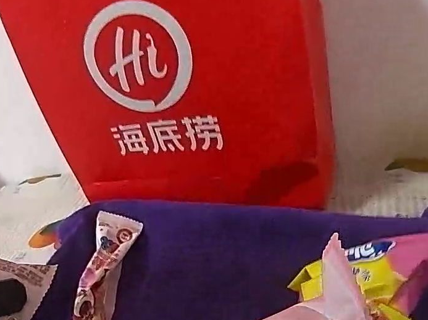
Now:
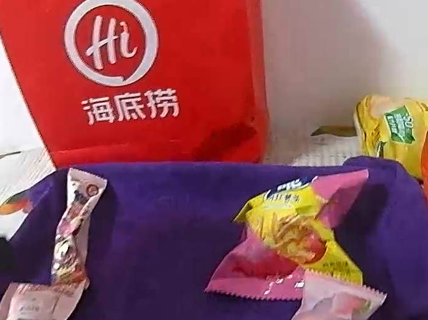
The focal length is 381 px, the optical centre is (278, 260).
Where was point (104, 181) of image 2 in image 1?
[138, 225]
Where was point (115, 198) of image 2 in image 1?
[148, 247]
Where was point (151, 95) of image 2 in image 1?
[189, 123]
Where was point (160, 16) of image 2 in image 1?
[194, 28]
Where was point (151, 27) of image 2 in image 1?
[183, 41]
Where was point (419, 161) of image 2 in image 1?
out of view
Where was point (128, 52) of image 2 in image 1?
[158, 71]
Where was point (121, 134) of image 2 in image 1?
[158, 168]
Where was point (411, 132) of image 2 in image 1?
out of view
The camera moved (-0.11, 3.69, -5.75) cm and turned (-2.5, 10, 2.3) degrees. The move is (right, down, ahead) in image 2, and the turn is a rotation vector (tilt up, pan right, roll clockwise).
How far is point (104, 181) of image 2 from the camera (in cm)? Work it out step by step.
Same point in image 1: (138, 225)
Lens distortion: too large to triangulate
Estimated depth: about 32.6 cm
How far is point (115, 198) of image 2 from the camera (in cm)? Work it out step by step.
Same point in image 1: (148, 247)
Lens distortion: too large to triangulate
Estimated depth: about 32.8 cm
